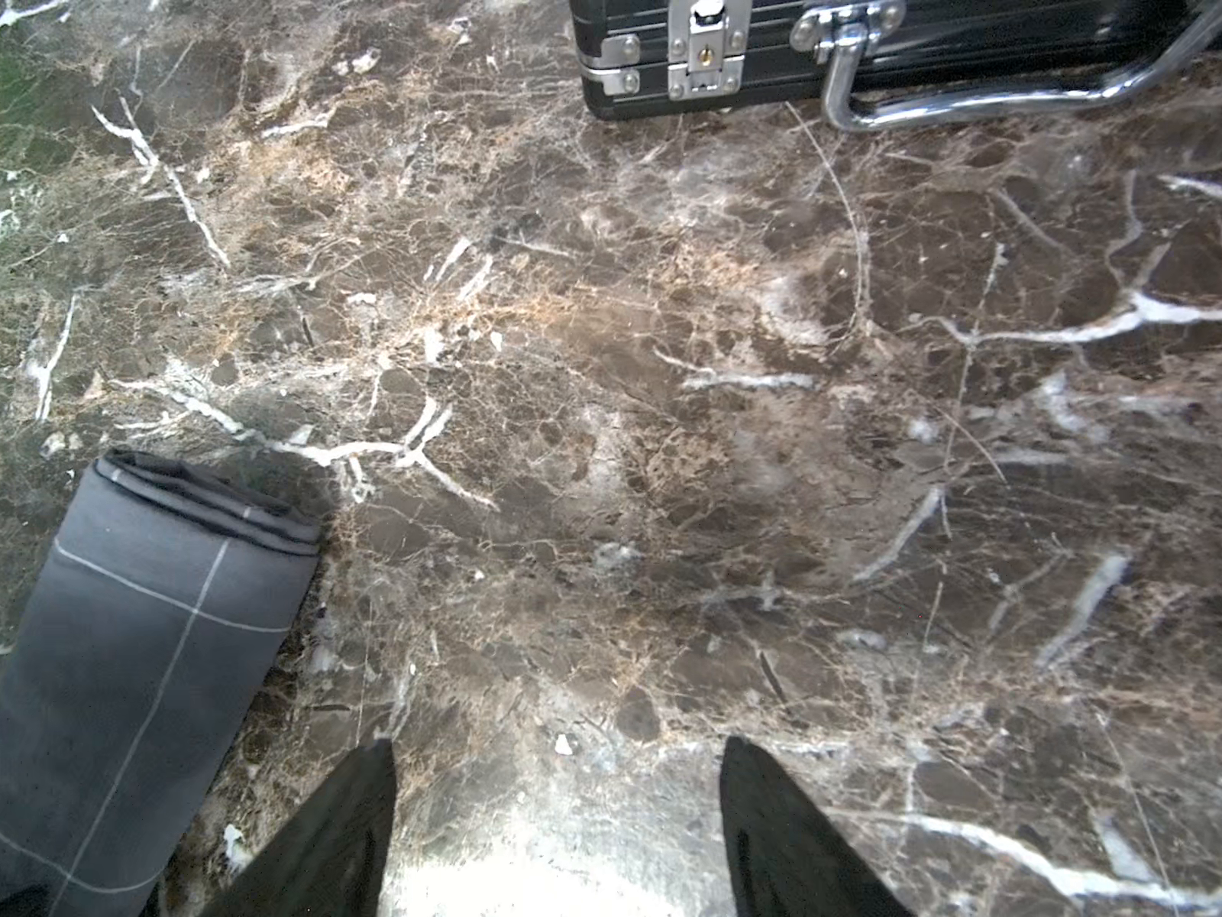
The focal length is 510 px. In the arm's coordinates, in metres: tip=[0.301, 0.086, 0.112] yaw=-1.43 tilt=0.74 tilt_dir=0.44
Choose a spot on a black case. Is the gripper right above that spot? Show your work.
Black case: at (1013, 32)
Going straight down, the gripper lands at: (622, 681)
Offset right in the image ≈ 0.146 m
Offset up in the image ≈ 0.209 m
Image right, in the arm's axes = (cos(yaw), sin(yaw)) = (cos(-1.43), sin(-1.43)) = (0.140, -0.990)
Image up, in the arm's axes = (-sin(yaw), cos(yaw)) = (0.990, 0.140)
Move = offset right × image right + offset up × image up = 0.146 × (0.140, -0.990) + 0.209 × (0.990, 0.140) = (0.227, -0.115) m
Goal = tip + move = (0.301, 0.086) + (0.227, -0.115) = (0.528, -0.029) m
Distance to move = √(0.227² + (-0.115)²) = 0.254 m
Lined up (within 0.02 m)? 0.254 ≥ 0.02, so no
